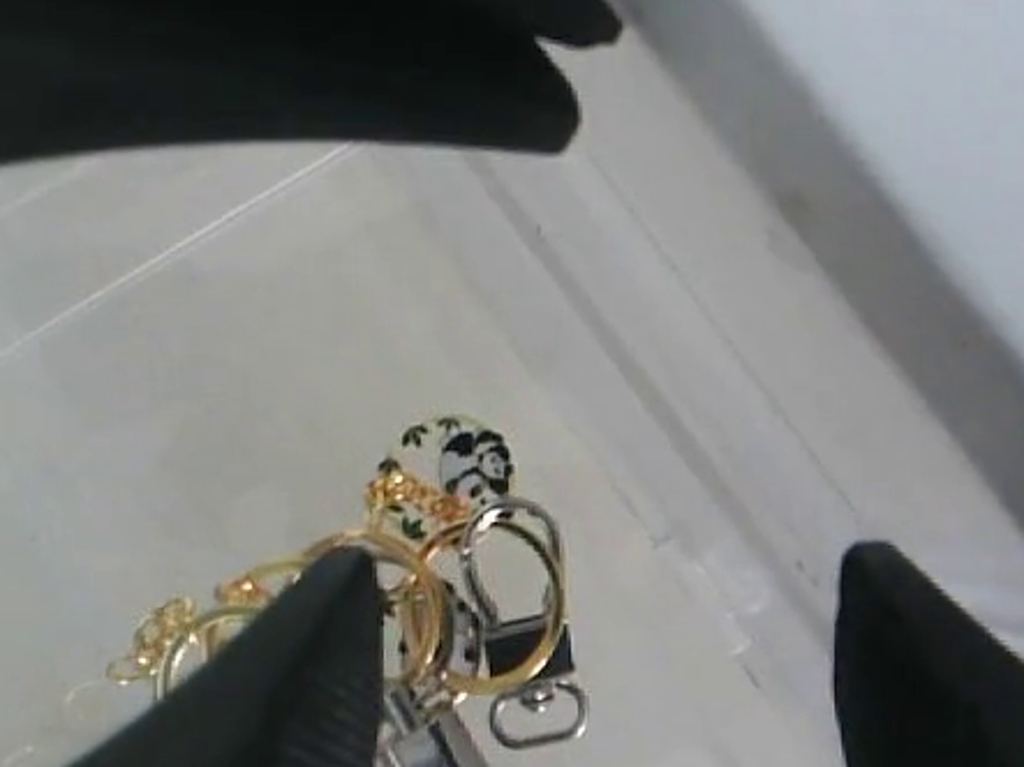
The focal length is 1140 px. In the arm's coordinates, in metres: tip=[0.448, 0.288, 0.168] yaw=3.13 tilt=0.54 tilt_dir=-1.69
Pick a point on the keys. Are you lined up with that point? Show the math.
Keys: at (433, 601)
Spot straight below the gripper: (581, 583)
Offset right in the image ≈ -0.026 m
Offset up in the image ≈ -0.003 m
Image right, in the arm's axes = (cos(yaw), sin(yaw)) = (cos(3.13), sin(3.13)) = (-1.000, 0.012)
Image up, in the arm's axes = (-sin(yaw), cos(yaw)) = (-0.012, -1.000)
Move = offset right * image right + offset up * image up = -0.026 * (-1.000, 0.012) + (-0.003) * (-0.012, -1.000) = (0.026, 0.003) m
Target = tip + move = (0.448, 0.288) + (0.026, 0.003) = (0.474, 0.291) m
Length of the move = sqrt(0.026^2 + 0.003^2) = 0.026 m
Lined up (within 0.02 m)? 0.026 >= 0.02, so no
